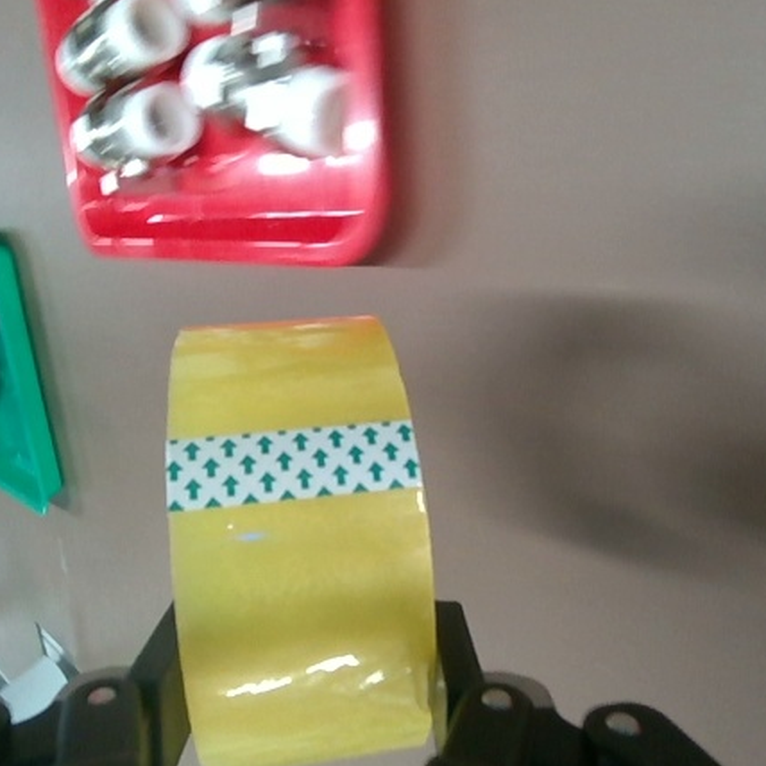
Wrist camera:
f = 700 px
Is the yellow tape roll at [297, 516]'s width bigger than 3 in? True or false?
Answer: False
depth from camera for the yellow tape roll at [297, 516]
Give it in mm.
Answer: Approx. 124 mm
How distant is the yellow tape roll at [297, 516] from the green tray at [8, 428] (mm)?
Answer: Approx. 903 mm
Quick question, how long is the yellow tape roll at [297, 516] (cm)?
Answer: Approx. 8.8 cm
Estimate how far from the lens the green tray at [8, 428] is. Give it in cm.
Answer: Approx. 90.2 cm
